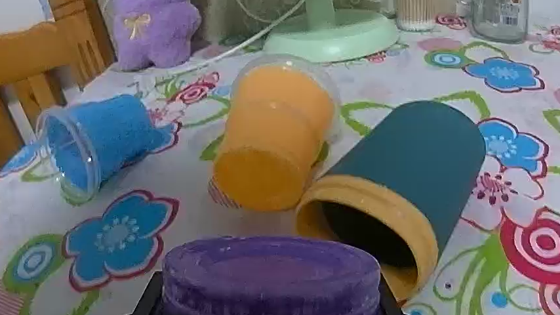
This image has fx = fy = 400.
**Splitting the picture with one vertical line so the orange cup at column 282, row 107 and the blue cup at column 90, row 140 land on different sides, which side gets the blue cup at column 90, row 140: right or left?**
left

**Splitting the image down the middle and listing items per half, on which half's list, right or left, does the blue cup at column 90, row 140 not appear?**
right

